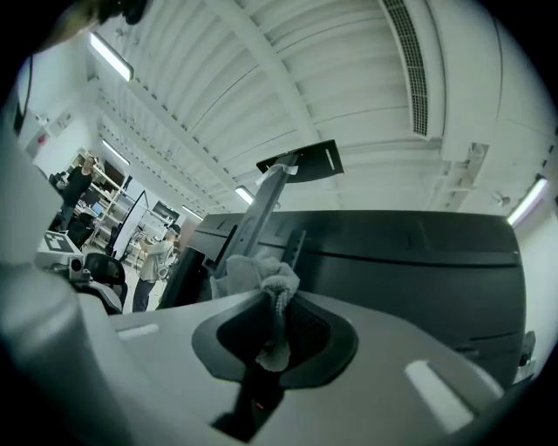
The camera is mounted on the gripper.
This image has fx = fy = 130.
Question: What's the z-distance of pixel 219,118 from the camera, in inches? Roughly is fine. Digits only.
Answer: 51

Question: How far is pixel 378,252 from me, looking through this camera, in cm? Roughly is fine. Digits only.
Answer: 19

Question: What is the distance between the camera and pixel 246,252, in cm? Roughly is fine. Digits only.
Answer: 21

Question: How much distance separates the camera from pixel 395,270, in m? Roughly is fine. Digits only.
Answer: 0.16

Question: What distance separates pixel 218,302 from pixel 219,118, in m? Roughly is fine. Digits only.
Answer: 2.00

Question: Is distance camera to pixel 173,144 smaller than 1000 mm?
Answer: no

